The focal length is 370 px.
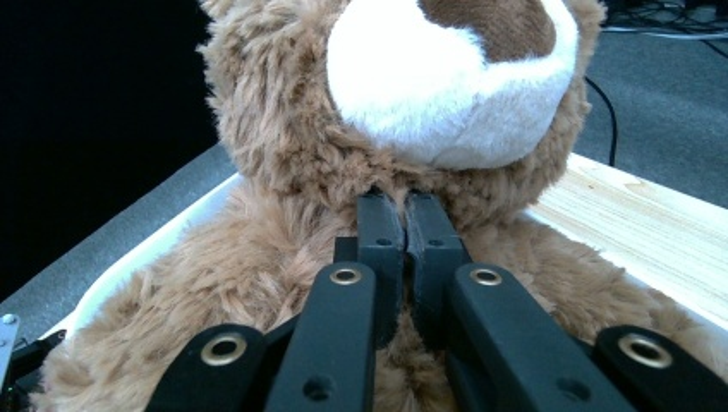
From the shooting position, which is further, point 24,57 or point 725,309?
point 24,57

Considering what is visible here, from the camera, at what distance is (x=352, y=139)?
11.8cm

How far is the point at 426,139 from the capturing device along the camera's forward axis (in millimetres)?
113

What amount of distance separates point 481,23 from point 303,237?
0.284ft

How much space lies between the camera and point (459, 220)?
143mm

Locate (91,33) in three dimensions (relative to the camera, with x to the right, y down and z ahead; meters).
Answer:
(-0.546, -0.347, 0.745)

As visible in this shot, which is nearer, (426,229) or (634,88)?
(426,229)

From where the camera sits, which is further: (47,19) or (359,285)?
(47,19)

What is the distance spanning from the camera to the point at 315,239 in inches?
5.12

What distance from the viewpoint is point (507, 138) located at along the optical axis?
117mm

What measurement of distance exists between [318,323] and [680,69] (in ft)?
5.775

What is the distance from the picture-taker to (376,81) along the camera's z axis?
0.109 m

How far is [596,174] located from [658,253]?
0.088m

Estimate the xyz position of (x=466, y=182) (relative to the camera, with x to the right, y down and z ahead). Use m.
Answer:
(0.038, -0.008, 0.137)

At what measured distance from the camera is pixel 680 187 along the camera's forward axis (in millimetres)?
1012

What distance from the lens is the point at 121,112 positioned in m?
0.838

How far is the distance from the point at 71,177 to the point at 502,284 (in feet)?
3.258
